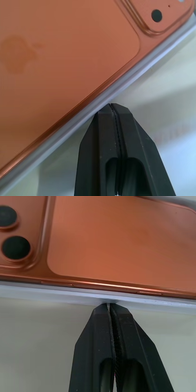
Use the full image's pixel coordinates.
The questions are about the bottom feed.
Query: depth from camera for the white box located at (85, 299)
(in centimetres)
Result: approximately 9.2cm
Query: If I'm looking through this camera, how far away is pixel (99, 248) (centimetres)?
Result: approximately 9.4cm
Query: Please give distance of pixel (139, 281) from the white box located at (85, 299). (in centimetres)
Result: approximately 3.2cm
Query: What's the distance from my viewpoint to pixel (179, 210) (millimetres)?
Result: approximately 120mm
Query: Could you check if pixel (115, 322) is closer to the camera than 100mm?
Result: yes
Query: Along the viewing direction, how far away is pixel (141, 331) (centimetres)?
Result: approximately 6.9cm
